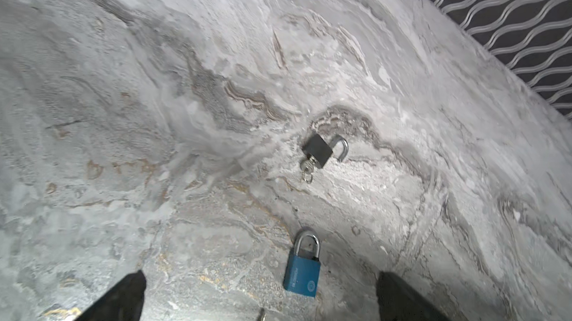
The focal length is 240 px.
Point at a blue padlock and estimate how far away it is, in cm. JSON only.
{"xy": [300, 283], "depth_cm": 25.8}
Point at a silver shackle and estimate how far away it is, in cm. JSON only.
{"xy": [310, 233], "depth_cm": 27.9}
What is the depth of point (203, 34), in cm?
28.9
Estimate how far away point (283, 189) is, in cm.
28.8
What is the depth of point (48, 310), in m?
0.194
